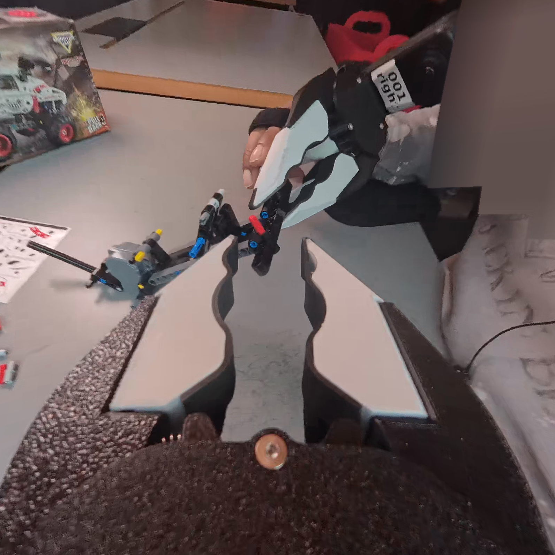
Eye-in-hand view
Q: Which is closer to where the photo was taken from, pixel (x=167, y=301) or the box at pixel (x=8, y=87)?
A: pixel (x=167, y=301)
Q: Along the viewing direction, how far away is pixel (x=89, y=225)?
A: around 32.5 centimeters
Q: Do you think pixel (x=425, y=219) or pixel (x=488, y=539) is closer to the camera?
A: pixel (x=488, y=539)
